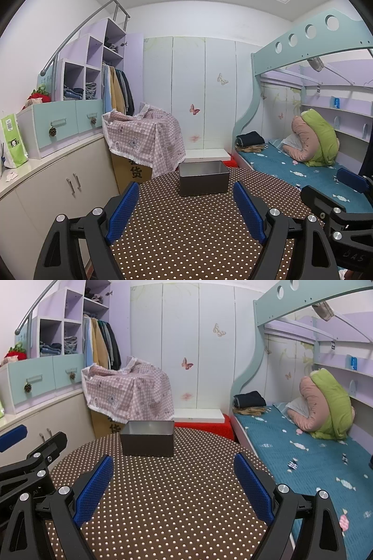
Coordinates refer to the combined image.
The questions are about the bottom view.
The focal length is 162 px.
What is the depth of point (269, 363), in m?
1.542
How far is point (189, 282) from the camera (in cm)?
136.1
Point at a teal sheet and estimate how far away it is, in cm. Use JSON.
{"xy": [305, 457], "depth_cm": 75.7}
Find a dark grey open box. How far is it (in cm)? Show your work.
Position in the image: (147, 437)
Opposite edges: (120, 438), (173, 438)
Size in the image = 173 - 120 = 53 px
True size ≈ 14.3 cm
Depth = focal length * true size / size in the image = 162 * 14.3 / 53 = 43.7 cm
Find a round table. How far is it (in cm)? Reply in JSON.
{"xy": [175, 501], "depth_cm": 27.9}
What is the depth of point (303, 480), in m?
0.581
